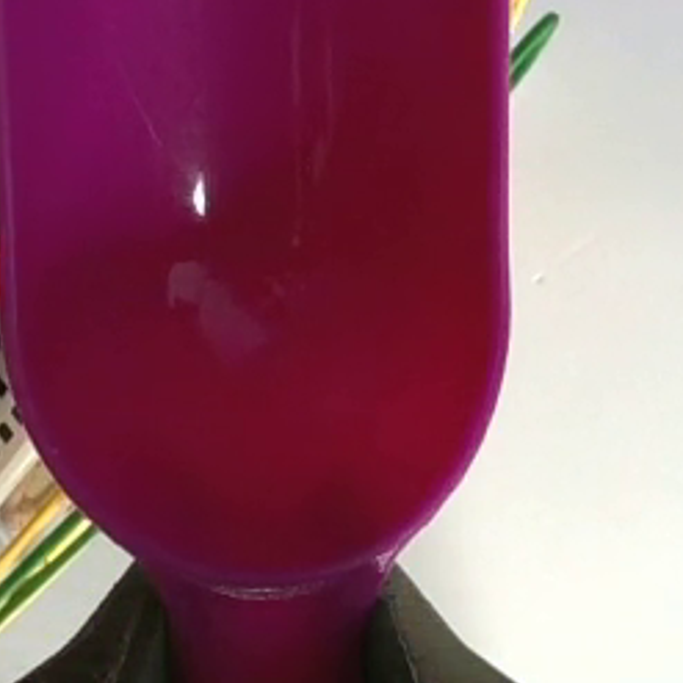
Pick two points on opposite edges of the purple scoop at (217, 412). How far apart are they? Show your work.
Physical span ≈ 5.0 cm
Edges: (26, 412), (488, 412)
Apparent span = 488 − 26 = 462 px
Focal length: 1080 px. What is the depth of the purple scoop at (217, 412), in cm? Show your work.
Distance = focal length × physical span ÷ apparent span = 1080 × 5.0 ÷ 462 = 11.7 cm
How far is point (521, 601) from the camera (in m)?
0.657
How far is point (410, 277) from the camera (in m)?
0.119
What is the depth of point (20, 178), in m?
0.115
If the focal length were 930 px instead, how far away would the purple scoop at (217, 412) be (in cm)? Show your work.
Distance = focal length × physical span ÷ apparent span = 930 × 5.0 ÷ 462 = 10.1 cm
